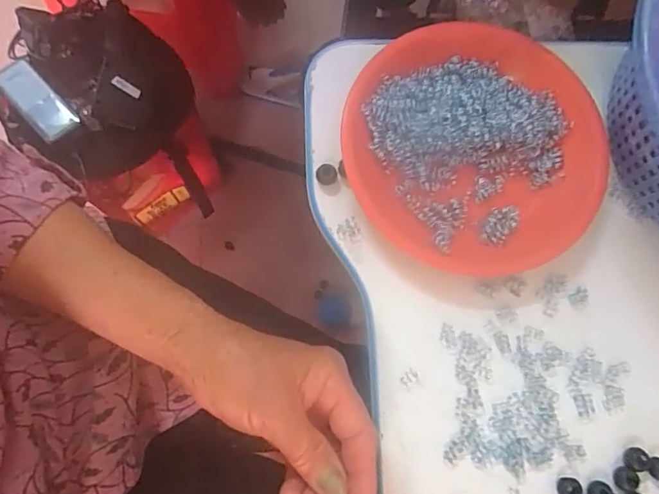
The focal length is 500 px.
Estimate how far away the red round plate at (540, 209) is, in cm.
38.1
